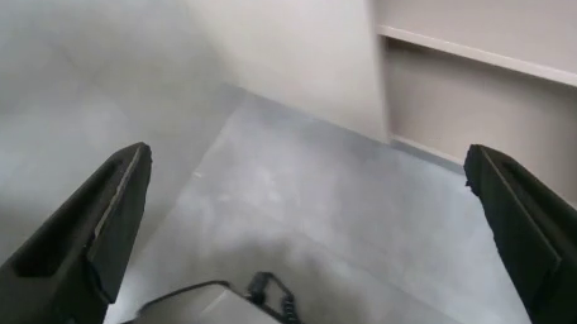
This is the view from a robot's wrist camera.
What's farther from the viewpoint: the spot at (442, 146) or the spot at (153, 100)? spot at (153, 100)
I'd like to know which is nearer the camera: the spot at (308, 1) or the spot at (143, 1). spot at (308, 1)
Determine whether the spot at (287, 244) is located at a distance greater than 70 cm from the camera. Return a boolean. true
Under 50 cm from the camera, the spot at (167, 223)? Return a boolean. false
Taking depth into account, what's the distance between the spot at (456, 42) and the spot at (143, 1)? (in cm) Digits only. 54.4
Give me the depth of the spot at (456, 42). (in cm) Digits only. 50.8
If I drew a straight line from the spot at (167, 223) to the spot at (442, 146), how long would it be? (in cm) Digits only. 66.1
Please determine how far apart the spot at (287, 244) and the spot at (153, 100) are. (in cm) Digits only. 41.7
